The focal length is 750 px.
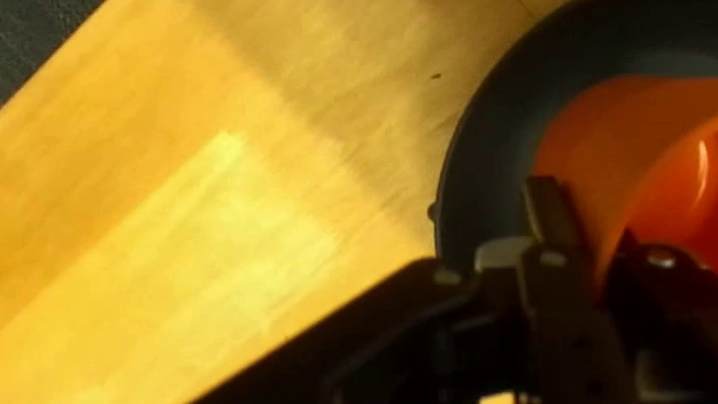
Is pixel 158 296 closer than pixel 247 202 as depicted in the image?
No

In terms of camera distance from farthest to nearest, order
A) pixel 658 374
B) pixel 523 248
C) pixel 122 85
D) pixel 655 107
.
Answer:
1. pixel 122 85
2. pixel 655 107
3. pixel 523 248
4. pixel 658 374

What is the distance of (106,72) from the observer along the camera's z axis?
316 millimetres

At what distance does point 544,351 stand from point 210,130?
24.3 cm

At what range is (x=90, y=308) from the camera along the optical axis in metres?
0.363

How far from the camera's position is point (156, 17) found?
0.995 feet

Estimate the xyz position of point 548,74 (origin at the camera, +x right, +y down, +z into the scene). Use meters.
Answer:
(0.067, -0.045, 0.256)

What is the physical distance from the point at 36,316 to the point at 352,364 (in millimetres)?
309

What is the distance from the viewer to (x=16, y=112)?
13.06 inches

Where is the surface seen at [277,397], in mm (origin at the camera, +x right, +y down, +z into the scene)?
(-10, 24, 96)

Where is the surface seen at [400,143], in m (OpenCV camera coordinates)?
(0.017, -0.024, 0.305)

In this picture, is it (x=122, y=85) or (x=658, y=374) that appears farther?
(x=122, y=85)

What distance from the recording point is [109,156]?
331mm

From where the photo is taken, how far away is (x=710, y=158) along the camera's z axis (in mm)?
222

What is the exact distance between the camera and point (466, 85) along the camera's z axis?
0.291 m

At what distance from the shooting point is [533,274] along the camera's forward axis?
0.121 m

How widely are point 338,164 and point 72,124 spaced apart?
0.114 metres

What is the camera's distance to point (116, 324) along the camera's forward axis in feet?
1.193

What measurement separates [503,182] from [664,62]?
0.076m

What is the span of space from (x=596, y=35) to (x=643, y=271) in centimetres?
14.6

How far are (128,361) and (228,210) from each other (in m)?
0.097

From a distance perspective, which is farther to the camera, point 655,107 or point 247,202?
point 247,202

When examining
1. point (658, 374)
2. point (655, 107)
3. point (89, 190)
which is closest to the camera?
point (658, 374)
